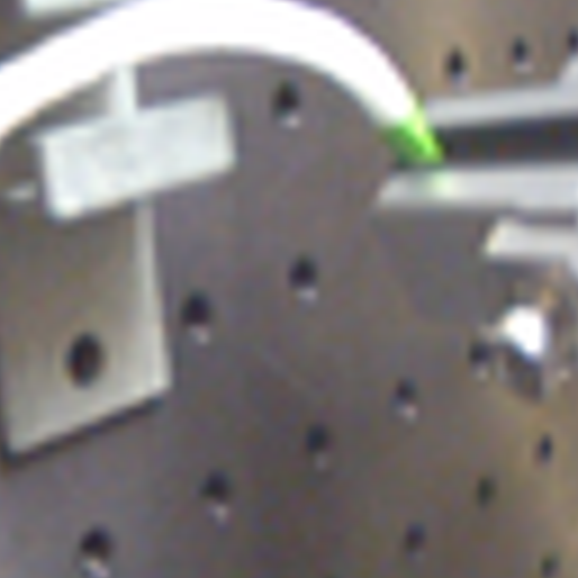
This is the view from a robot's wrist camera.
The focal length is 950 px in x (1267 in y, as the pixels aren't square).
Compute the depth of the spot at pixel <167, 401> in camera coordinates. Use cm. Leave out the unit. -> 15.7
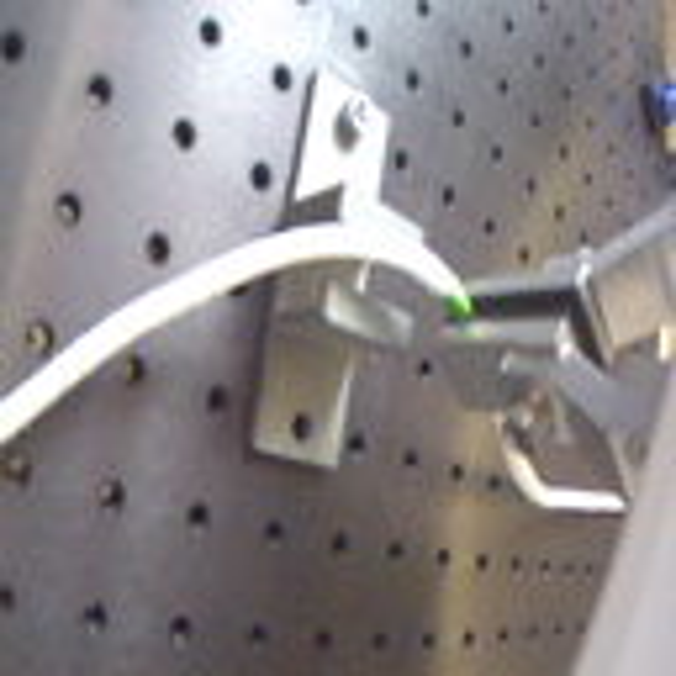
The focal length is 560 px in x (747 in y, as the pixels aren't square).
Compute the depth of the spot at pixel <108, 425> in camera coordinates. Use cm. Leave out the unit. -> 12.8
